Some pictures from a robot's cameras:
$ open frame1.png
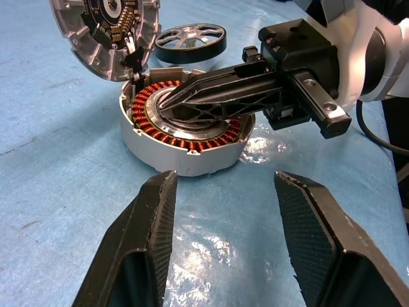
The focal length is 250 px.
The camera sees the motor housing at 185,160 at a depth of 15 centimeters.
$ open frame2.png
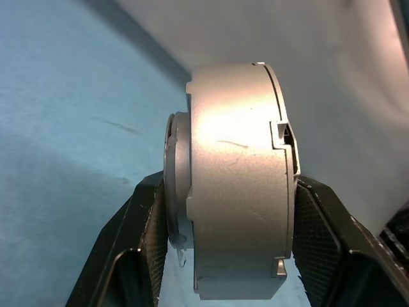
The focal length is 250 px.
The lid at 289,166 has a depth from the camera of 7 centimeters.
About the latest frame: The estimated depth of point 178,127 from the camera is 9 centimeters.
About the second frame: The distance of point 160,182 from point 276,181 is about 4 centimeters.
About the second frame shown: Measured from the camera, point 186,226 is 8 centimeters away.
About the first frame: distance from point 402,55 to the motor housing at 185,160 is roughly 14 centimeters
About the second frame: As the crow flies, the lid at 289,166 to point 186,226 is 4 centimeters.
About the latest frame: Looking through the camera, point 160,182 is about 9 centimeters away.
